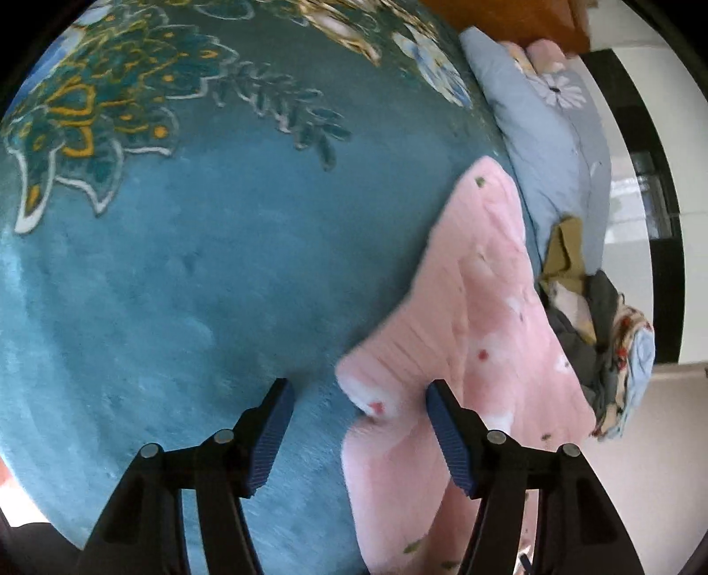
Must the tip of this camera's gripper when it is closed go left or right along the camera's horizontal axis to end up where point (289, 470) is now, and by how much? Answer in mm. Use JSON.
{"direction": "left", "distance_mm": 33}

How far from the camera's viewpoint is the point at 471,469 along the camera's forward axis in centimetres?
6.2

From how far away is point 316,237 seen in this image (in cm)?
13.4

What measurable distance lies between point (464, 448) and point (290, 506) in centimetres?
9.7

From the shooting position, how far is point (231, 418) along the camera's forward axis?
3.89 inches

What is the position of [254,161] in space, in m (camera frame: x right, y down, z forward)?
(-0.051, -0.072, 0.113)

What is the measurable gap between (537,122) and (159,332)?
62.8 cm

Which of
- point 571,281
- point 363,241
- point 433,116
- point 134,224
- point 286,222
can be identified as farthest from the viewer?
point 571,281

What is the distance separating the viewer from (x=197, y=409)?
0.295 ft

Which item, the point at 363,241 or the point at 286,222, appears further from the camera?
the point at 363,241

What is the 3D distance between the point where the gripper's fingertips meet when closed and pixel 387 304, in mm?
52

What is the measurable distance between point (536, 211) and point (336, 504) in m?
0.558

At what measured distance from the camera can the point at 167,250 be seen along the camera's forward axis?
8.7cm

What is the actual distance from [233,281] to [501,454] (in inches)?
4.58

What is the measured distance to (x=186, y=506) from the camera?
7.7 cm

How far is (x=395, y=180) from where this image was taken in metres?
0.182

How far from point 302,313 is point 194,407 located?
65 millimetres

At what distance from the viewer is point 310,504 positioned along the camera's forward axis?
0.116 metres

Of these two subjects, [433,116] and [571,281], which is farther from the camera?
[571,281]

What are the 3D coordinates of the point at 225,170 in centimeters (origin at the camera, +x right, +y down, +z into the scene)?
(-6.1, -6.4, 10.3)

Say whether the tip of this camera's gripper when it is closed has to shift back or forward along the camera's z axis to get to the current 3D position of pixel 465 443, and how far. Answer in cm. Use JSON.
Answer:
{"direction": "back", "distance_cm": 5.9}

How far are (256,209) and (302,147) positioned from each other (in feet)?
0.168

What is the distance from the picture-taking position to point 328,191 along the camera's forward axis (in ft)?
0.462

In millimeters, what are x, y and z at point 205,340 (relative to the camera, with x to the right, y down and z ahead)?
(-61, 13, 96)

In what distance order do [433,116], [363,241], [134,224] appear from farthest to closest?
1. [433,116]
2. [363,241]
3. [134,224]

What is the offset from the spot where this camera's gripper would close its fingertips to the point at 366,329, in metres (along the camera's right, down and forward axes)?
(0.005, -0.023, 0.020)

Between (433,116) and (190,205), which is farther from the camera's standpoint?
(433,116)
